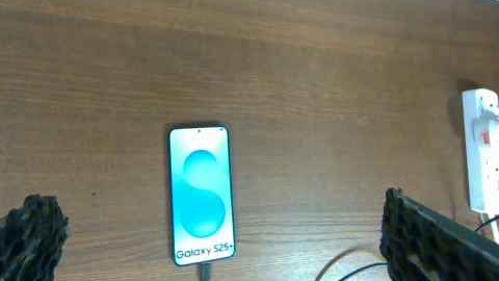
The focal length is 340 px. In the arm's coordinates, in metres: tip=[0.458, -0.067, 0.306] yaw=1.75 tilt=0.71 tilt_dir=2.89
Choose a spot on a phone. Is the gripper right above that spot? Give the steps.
Phone: at (200, 162)
Spot straight below the gripper: (130, 169)
Offset right in the image ≈ 0.081 m
Offset up in the image ≈ 0.009 m
Image right, in the arm's axes = (cos(yaw), sin(yaw)) = (cos(1.75), sin(1.75)) = (-0.178, 0.984)
Image up, in the arm's axes = (-sin(yaw), cos(yaw)) = (-0.984, -0.178)
Move = offset right * image right + offset up * image up = 0.081 * (-0.178, 0.984) + 0.009 * (-0.984, -0.178) = (-0.023, 0.078) m
Target = tip + move = (0.458, -0.067) + (-0.023, 0.078) = (0.435, 0.011) m
Length of the move = sqrt((-0.023)^2 + 0.078^2) = 0.081 m
Lined up (within 0.02 m)? 0.081 >= 0.02, so no
